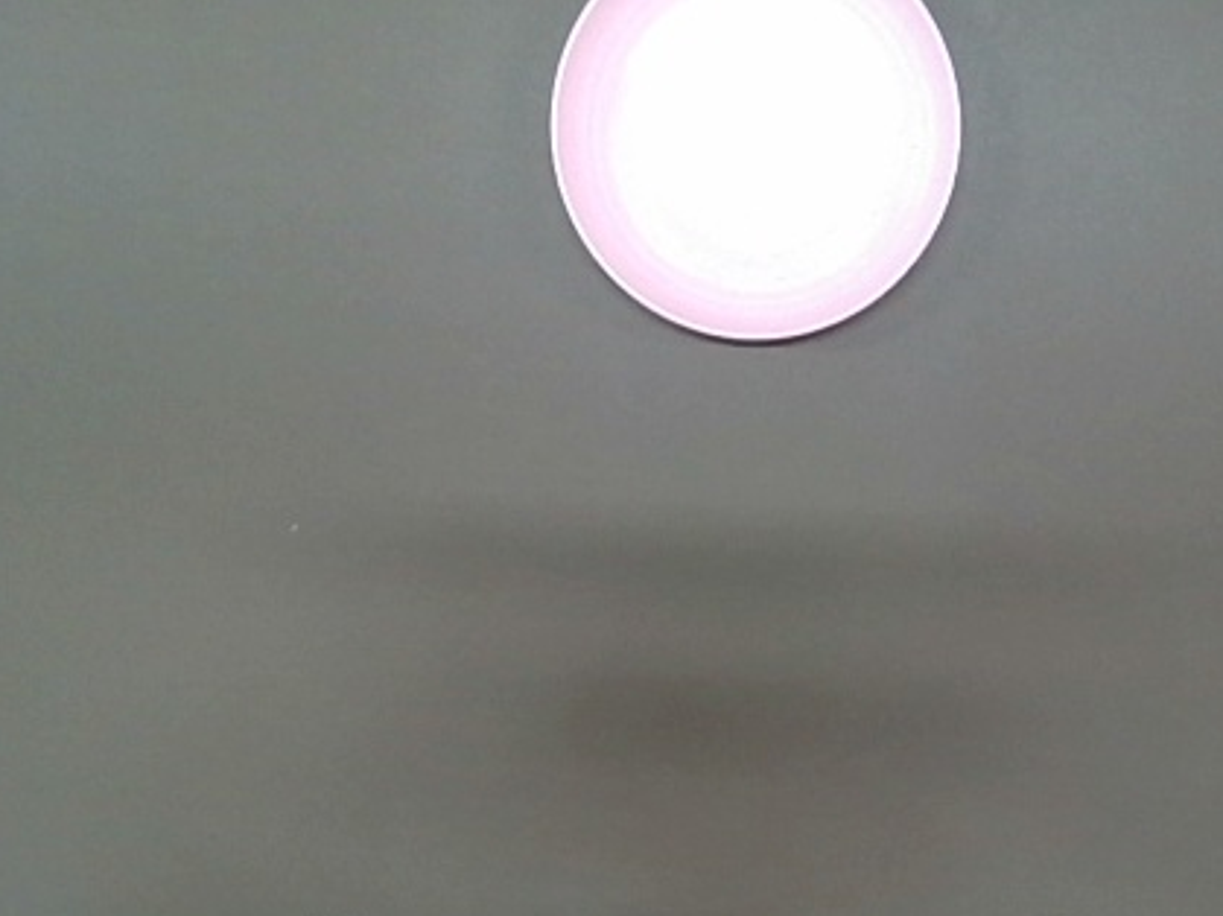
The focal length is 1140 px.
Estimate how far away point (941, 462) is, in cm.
59.6
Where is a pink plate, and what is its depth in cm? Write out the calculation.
Location: (757, 115)
Edge pixels: (553, 126), (958, 126)
Size in the image = 958 - 553 = 405 px
Real size ≈ 19.7 cm
Distance = focal length * real size / size in the image = 1140 * 19.7 / 405 = 55.5 cm
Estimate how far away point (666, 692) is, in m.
0.624
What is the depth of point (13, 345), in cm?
59.1
